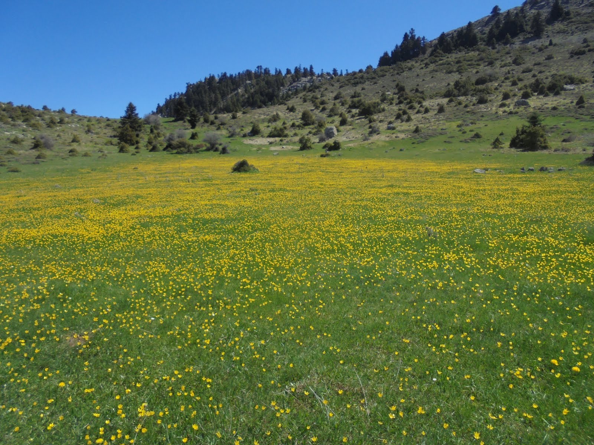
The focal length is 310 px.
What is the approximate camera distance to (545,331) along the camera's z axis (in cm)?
805

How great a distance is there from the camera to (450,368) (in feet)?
23.0

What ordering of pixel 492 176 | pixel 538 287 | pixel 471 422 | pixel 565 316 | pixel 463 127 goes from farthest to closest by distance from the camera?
pixel 463 127 > pixel 492 176 > pixel 538 287 > pixel 565 316 > pixel 471 422

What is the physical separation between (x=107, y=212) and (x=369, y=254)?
753 inches

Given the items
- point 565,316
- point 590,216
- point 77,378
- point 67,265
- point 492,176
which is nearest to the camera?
point 77,378

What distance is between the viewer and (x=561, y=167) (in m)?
36.0

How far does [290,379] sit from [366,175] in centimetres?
3472

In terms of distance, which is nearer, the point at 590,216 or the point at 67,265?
the point at 67,265

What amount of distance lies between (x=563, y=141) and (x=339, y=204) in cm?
5107

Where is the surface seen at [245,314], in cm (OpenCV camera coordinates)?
(-156, 281, 953)

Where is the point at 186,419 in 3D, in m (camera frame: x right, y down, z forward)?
(-2.10, 3.77, 5.99)

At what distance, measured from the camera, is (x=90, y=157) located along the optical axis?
205 ft

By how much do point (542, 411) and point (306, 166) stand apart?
4575 centimetres

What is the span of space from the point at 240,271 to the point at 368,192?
18.8 metres

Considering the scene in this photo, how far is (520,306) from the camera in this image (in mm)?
9367

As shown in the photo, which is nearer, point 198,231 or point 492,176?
point 198,231

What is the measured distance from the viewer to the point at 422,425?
5.70 meters

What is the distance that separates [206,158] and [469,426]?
2553 inches

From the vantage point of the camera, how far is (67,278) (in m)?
11.9

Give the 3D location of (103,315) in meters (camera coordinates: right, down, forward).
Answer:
(-5.84, 2.81, 9.43)

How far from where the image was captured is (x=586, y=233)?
49.3 ft

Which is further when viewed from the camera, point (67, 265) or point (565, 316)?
point (67, 265)

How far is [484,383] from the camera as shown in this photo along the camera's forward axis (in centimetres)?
657
